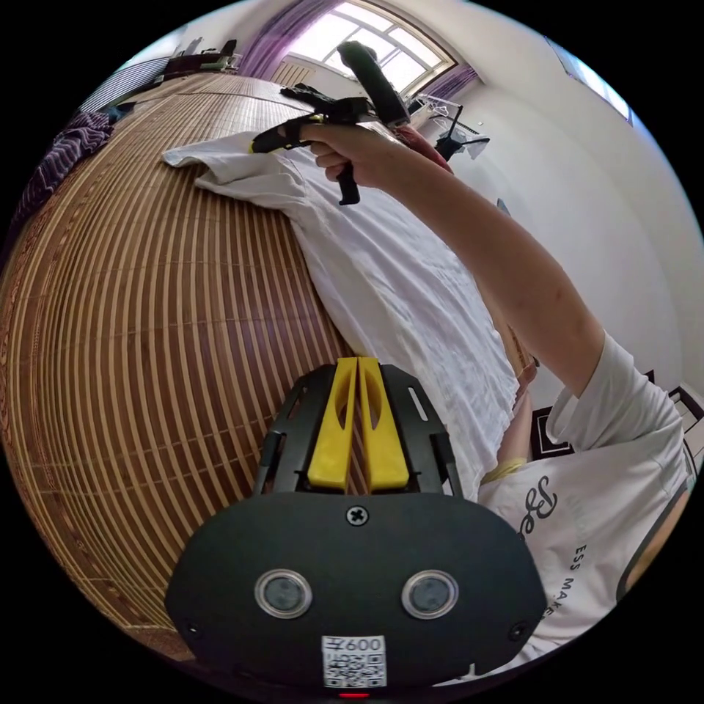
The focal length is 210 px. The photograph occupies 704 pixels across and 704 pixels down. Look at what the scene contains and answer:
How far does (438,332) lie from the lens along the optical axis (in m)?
0.640

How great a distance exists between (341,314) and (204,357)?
10.45 inches

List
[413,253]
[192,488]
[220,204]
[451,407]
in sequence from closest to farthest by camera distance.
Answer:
1. [192,488]
2. [220,204]
3. [451,407]
4. [413,253]

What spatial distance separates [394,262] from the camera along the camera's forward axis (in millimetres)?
605

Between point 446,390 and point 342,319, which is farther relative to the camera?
point 446,390

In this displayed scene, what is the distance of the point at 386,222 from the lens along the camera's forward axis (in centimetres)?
68.9

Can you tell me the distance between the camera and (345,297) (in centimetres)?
43.4

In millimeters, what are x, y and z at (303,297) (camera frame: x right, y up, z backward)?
(-105, 124, -392)

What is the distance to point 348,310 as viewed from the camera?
1.410 ft

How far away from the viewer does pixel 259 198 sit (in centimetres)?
36.9

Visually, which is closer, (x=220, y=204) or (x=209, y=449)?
(x=209, y=449)

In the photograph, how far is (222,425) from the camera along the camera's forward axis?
0.237 m

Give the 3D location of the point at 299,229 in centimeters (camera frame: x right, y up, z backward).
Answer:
(-12.7, 29.1, -40.0)

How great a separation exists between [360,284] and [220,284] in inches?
11.98

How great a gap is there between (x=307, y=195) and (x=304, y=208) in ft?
0.294

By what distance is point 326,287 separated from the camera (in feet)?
1.348

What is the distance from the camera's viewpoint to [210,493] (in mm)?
193

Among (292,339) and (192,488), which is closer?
(192,488)

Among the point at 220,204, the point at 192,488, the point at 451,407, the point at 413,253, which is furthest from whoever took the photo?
the point at 413,253

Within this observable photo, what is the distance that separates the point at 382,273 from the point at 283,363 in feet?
1.287

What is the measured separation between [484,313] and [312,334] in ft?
3.650

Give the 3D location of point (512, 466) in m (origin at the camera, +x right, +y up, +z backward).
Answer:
(0.963, -0.658, -0.938)

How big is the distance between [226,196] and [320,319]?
38.1 cm
